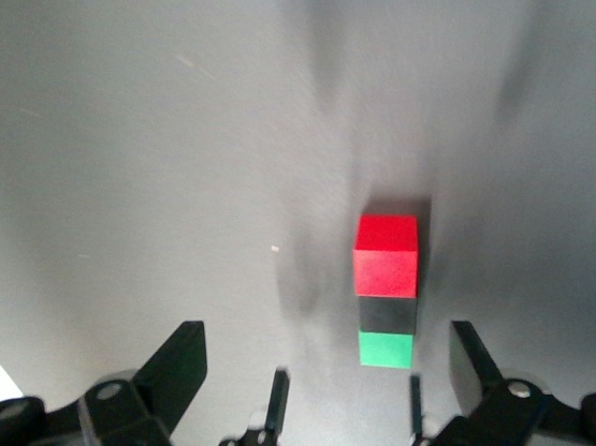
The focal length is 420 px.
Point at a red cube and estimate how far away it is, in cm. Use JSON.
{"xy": [384, 252], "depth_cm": 20.8}
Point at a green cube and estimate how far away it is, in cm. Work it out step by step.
Position in the image: (382, 350)
Edges: (360, 348), (411, 351)
Size in the image = √((411 − 360)² + (351 − 348)²) = 51 px
Physical size ≈ 3.5 cm
Depth = focal length × physical size / size in the image = 420 × 3.5 / 51 = 28.8 cm
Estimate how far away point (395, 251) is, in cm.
20.7
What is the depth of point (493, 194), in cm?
23.1
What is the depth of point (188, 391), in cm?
13.8
